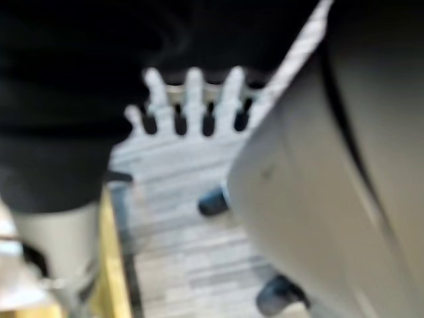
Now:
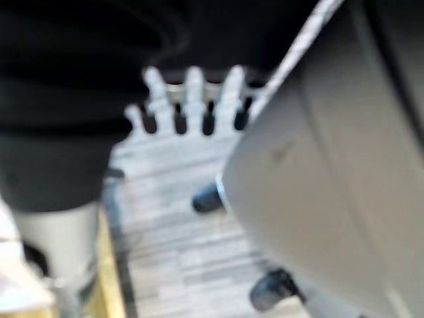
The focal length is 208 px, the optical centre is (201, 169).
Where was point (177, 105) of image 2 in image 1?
[177, 105]
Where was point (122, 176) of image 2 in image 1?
[130, 180]
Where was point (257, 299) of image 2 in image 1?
[264, 304]
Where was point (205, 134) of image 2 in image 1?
[205, 135]
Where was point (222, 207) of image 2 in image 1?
[228, 210]
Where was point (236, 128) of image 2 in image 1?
[236, 129]
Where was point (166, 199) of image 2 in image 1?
[173, 202]
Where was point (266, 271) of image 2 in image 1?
[274, 274]
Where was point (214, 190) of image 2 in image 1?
[220, 193]
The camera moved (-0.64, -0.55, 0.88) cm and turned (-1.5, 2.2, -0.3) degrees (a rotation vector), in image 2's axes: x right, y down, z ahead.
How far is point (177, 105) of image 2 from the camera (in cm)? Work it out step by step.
Same point in image 1: (177, 105)
Lens distortion: small
Corrected for the turn = (177, 105) rotated by (1.5, -2.2, 0.3) degrees = (169, 98)
Disparity in x = 169 - 177 = -8 px, too small to triangulate
Depth by eye ≈ 16.7 cm
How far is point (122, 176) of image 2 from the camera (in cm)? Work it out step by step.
Same point in image 1: (130, 180)
Lens distortion: small
Corrected for the turn = (130, 180) rotated by (1.5, -2.2, 0.3) degrees = (121, 174)
Disparity in y = 174 - 176 = -2 px, too small to triangulate
Depth by eye ≈ 61.1 cm
